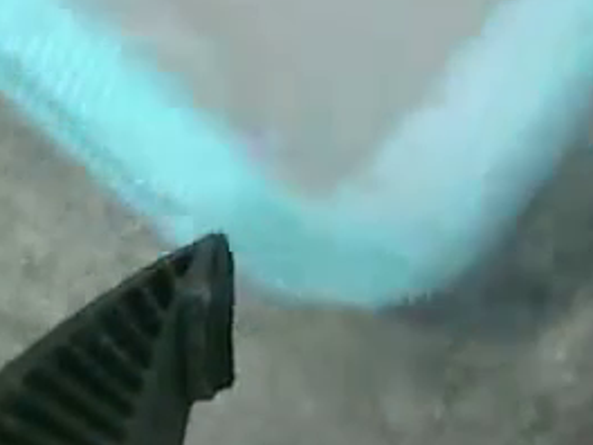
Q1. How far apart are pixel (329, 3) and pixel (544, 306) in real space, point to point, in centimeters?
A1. 7.0 centimeters

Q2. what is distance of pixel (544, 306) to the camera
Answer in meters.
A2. 0.194 meters

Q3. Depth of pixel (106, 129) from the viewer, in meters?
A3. 0.174 meters

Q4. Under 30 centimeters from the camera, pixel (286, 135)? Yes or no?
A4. Yes

